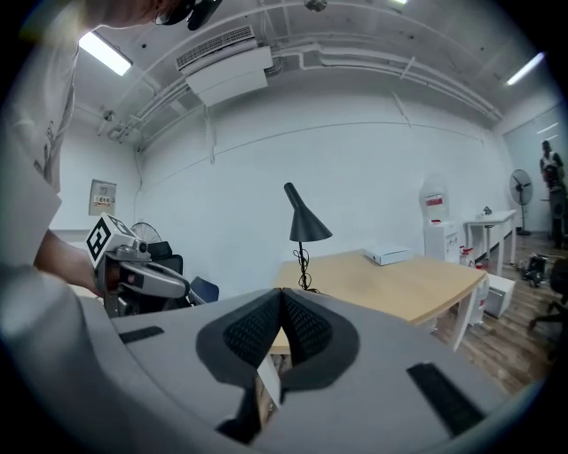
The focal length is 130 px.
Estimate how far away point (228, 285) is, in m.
1.429
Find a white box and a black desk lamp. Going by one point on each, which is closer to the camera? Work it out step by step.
White box: at (382, 254), depth ≈ 70.7 cm
Black desk lamp: at (308, 229), depth ≈ 41.8 cm
Comparison: 41.8 < 70.7
Answer: black desk lamp
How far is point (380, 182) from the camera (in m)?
1.208
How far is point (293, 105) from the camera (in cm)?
134.5
